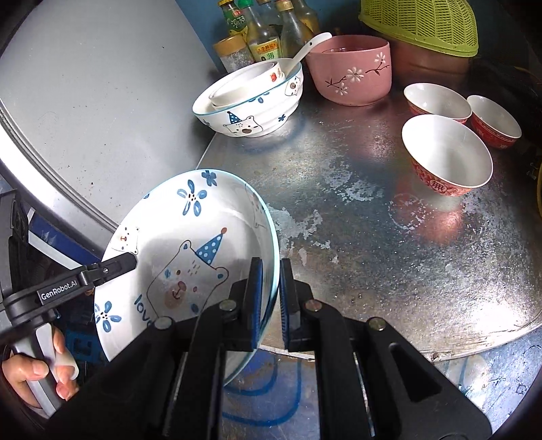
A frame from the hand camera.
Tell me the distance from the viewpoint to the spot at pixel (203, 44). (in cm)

Around 40.4 cm.

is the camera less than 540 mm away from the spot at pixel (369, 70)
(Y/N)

Y.

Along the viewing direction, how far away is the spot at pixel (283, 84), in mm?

Around 237 mm.

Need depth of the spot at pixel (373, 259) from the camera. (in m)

Around 0.173 m.

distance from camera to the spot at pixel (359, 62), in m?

Around 0.215 m.

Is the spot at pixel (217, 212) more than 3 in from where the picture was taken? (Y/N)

Y.

